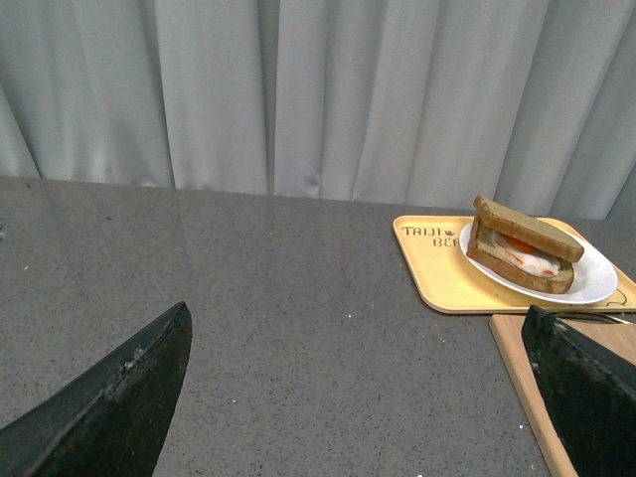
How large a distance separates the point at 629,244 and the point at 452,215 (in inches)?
11.78

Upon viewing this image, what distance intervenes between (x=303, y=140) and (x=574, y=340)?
627 mm

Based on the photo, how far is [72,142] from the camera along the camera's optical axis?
709 mm

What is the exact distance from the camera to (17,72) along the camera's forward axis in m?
0.645

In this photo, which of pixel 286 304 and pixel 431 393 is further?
pixel 286 304

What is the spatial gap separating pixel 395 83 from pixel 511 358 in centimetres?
42.5

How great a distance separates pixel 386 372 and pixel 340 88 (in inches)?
17.35

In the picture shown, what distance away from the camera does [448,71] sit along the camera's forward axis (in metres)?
0.604

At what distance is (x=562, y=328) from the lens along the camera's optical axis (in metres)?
0.086

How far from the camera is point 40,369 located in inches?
15.28

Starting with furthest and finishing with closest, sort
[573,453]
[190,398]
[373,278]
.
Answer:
1. [373,278]
2. [190,398]
3. [573,453]

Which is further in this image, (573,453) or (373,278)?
(373,278)

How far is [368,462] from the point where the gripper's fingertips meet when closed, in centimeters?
27.8

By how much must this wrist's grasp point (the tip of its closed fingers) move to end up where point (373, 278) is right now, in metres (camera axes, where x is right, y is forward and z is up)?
(0.066, 0.444, -0.029)

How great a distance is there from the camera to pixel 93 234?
0.601 m

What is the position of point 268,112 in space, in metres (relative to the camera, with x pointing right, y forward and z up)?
(-0.082, 0.666, 0.221)

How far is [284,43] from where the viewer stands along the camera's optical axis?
581 millimetres

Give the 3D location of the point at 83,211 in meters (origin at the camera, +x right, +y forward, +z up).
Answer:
(-0.393, 0.662, 0.056)

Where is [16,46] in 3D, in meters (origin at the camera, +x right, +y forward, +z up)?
(-0.476, 0.623, 0.313)

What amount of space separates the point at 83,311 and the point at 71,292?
0.046 meters

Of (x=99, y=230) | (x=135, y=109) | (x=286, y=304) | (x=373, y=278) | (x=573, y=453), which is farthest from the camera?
(x=135, y=109)

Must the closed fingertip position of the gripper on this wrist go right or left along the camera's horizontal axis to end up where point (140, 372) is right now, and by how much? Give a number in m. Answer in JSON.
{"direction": "left", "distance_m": 0.044}

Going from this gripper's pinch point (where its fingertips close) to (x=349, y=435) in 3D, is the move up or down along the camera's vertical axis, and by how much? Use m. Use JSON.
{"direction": "down", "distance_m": 0.149}

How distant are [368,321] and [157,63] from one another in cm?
52.1

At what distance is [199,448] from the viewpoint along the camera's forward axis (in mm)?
330

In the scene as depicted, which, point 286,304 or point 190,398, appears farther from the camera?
point 286,304

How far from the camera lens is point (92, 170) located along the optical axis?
0.743 meters
